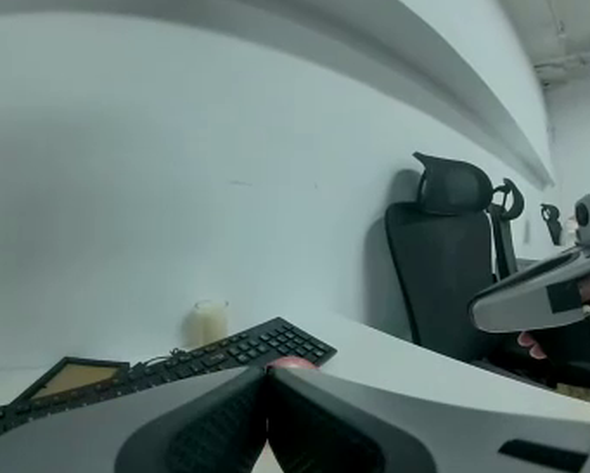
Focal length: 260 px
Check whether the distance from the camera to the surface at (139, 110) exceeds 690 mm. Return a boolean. False
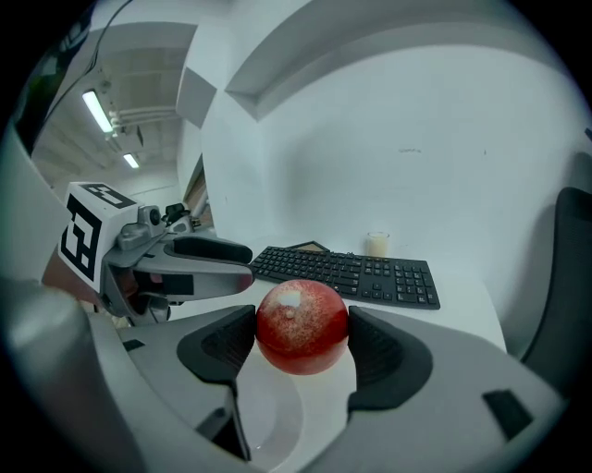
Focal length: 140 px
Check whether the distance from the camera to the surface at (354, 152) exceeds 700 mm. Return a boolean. False
